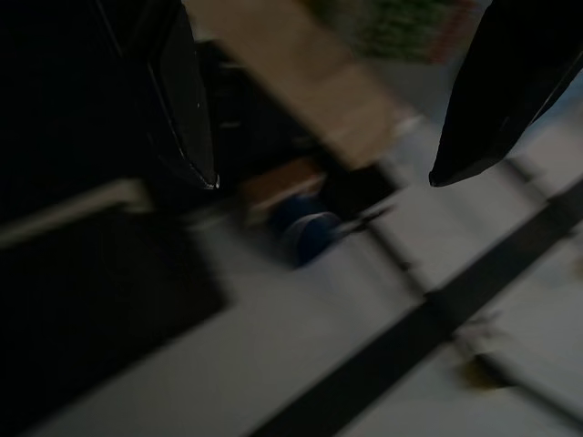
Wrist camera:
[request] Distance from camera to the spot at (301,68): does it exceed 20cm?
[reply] Yes
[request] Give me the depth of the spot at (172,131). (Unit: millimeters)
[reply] It's roughly 76mm from the lens.
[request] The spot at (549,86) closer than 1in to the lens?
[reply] No
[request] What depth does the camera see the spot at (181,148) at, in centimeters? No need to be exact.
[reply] The depth is 8cm.
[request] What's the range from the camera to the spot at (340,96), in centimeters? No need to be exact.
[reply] Its depth is about 37cm.
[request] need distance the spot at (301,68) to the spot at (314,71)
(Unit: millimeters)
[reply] I get 16mm.
